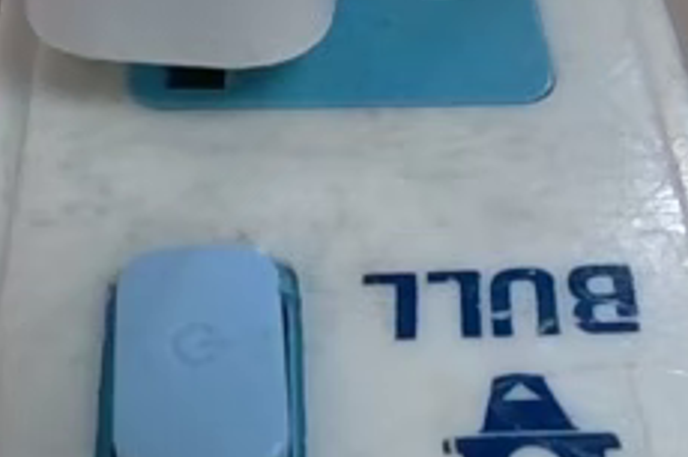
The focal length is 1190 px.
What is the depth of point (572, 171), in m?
0.087
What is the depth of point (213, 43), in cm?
8.7
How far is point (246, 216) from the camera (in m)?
0.085
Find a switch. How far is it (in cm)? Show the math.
Position in the image: (201, 380)
Endpoints: (112, 379), (288, 379)
Span in the image = 288 - 112 = 176 px
Actual span ≈ 1.1 cm
Depth = focal length × actual span / span in the image = 1190 × 1.1 / 176 = 7.4 cm
